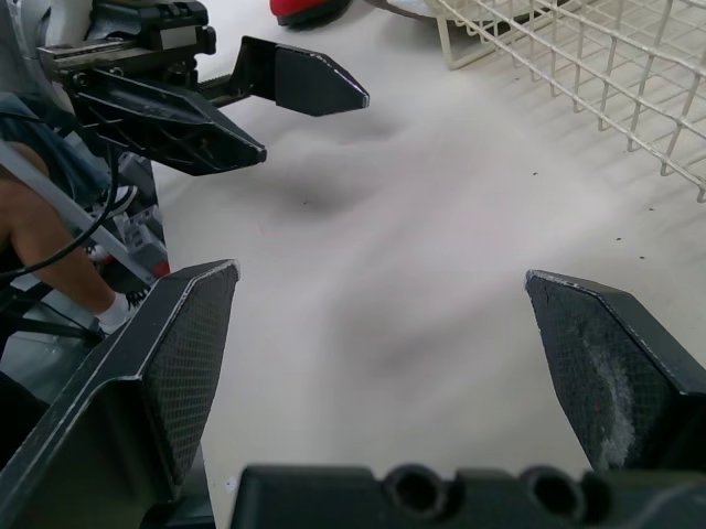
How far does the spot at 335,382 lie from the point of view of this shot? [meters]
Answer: ~0.14 m
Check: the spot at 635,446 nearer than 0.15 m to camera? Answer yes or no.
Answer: yes
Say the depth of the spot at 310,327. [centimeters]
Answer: ~16 cm
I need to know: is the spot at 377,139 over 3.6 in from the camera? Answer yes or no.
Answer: yes
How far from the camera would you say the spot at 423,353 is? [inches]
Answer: ~5 in
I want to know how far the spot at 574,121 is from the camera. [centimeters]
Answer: ~17 cm
